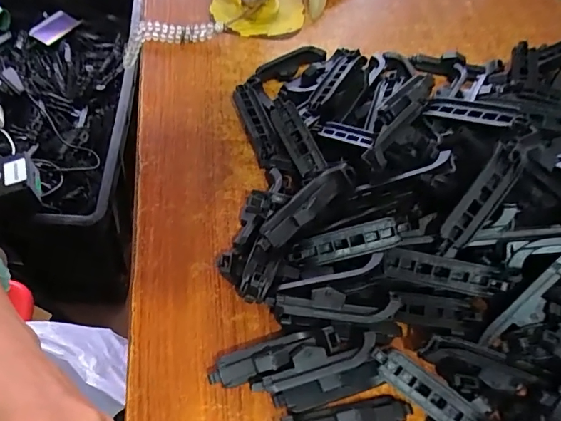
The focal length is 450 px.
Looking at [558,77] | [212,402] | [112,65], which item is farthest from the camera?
[112,65]

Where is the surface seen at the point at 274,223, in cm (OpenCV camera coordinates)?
(-0.6, 0.8, 28.9)

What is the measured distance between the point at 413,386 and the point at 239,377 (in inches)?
3.74

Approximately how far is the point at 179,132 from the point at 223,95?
58 millimetres

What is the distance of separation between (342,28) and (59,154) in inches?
20.45

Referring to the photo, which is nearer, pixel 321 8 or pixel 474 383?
pixel 474 383

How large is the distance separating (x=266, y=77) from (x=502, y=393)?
0.284 m

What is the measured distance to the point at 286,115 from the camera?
0.331m

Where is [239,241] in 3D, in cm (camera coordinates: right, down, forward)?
(-2.8, 2.0, 29.2)

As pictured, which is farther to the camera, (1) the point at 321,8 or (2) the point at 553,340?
(1) the point at 321,8

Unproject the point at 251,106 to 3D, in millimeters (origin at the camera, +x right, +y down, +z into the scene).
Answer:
(-26, -83, 366)

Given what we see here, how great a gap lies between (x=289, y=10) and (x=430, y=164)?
250 millimetres

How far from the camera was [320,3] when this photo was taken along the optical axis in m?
0.462

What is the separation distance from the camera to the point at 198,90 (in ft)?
1.262

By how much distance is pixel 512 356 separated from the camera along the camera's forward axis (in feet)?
0.896

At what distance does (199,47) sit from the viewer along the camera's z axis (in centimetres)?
41.6

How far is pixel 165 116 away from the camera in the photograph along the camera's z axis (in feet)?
1.186

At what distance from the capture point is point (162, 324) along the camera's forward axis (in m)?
0.265

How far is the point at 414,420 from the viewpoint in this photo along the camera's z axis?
263mm

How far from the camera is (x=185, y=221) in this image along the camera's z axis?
309 mm

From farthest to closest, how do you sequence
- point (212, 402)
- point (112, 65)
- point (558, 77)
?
point (112, 65)
point (558, 77)
point (212, 402)

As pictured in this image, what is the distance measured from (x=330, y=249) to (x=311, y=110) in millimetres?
124

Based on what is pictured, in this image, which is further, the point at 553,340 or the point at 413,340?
the point at 413,340
